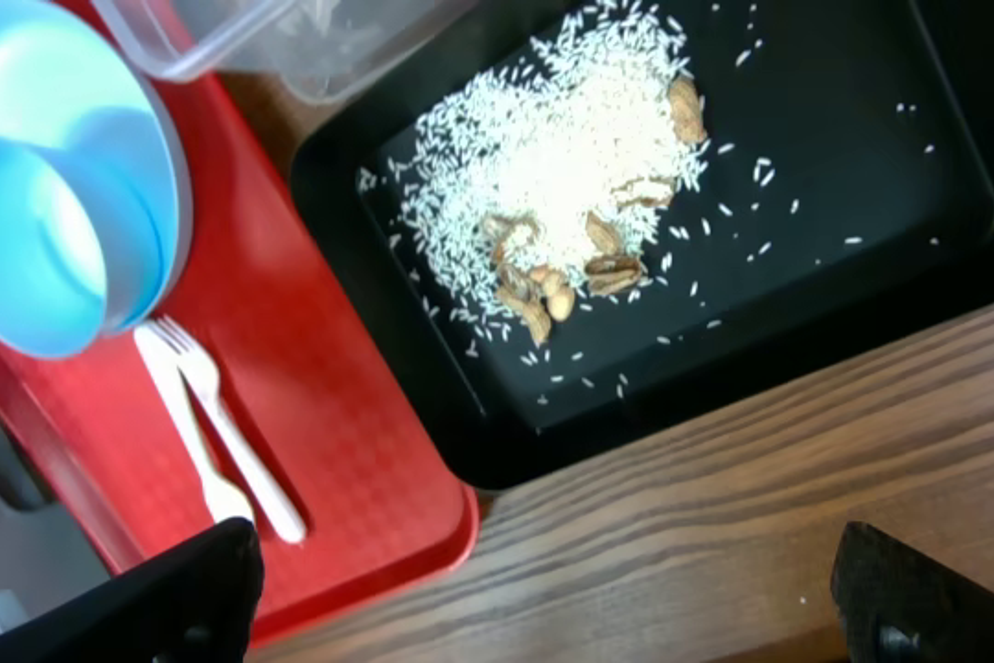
the white utensil at x=197, y=367 lateral offset from the jaws (m; count right as positive): -0.212
left or right from the fingertips to the light blue bowl at x=63, y=269: left
tool tip to the light blue bowl at x=63, y=269 along axis (m): 0.275
lateral and vertical fingertip move to the black tray at x=967, y=212 (m; count right and down as positive): +0.166, -0.016
